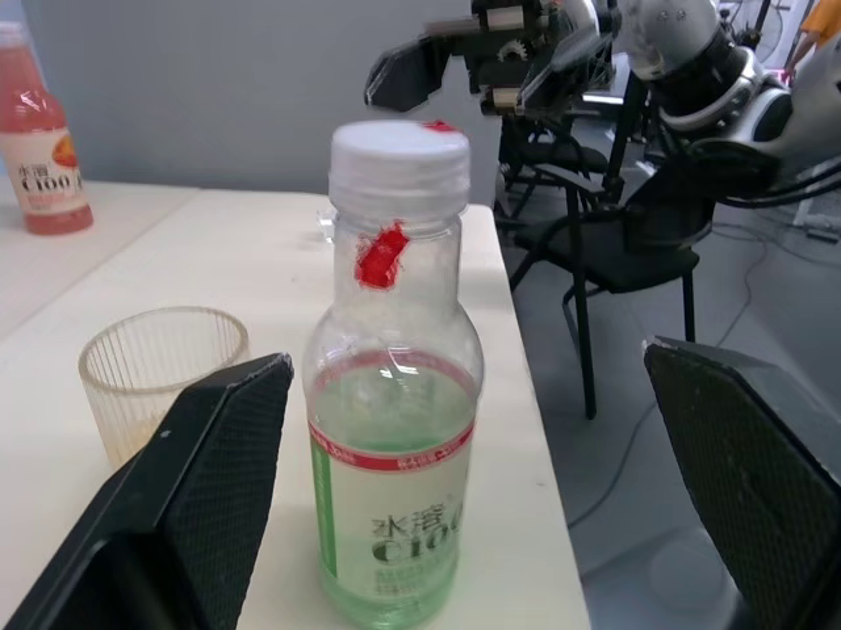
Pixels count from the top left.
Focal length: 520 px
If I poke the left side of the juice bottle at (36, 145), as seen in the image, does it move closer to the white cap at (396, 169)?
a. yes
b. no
a
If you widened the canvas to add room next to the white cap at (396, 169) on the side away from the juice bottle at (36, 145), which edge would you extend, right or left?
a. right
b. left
a
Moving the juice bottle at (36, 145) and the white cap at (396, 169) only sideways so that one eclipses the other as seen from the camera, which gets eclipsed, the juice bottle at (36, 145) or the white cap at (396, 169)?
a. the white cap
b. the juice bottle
b
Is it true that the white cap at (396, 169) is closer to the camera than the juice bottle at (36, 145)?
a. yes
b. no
a
